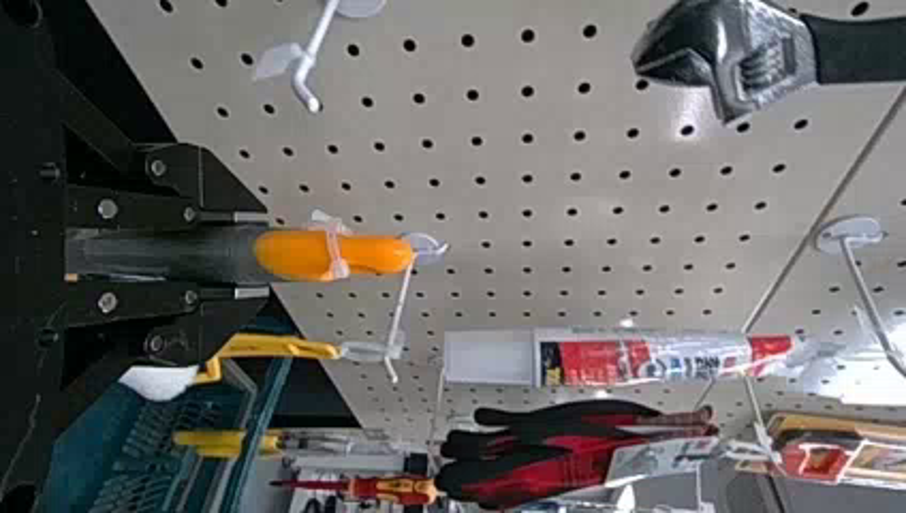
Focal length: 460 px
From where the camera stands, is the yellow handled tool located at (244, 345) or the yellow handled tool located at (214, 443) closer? the yellow handled tool located at (244, 345)
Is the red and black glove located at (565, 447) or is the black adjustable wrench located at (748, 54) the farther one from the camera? the red and black glove
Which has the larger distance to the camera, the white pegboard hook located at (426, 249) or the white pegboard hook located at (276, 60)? the white pegboard hook located at (426, 249)
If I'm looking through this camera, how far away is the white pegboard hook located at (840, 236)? 296 millimetres
